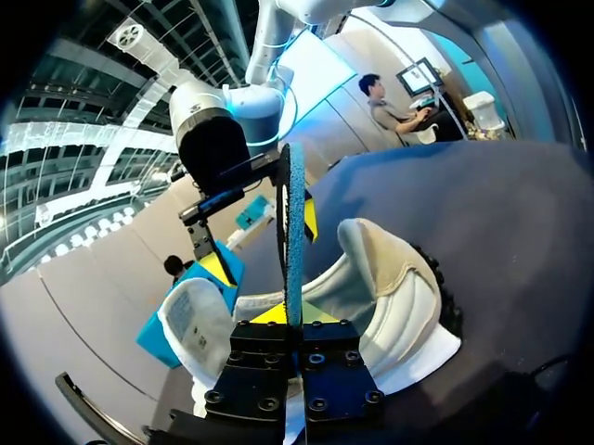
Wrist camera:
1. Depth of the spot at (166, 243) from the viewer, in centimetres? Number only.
217.4
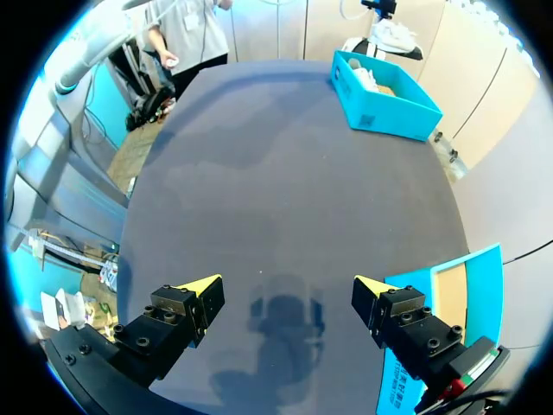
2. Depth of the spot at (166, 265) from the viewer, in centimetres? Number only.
31.7
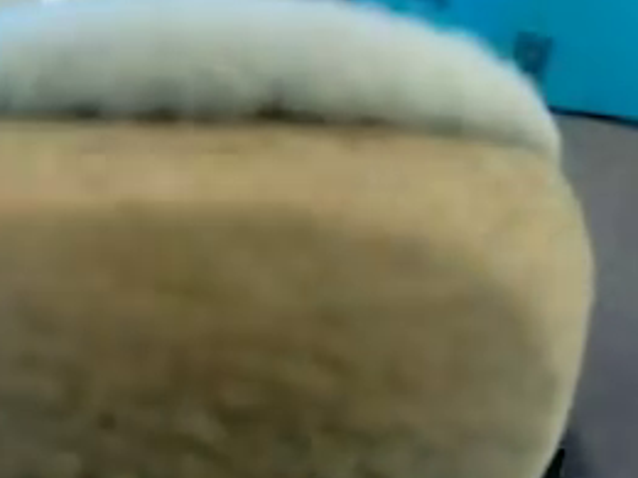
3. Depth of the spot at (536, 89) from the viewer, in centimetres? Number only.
38.8
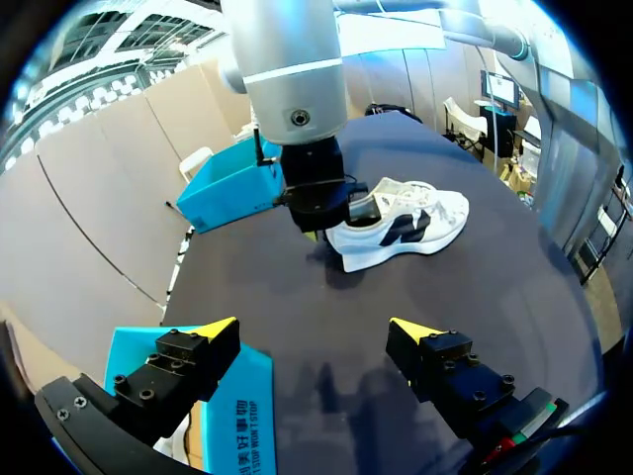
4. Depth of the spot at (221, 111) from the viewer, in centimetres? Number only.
211.9
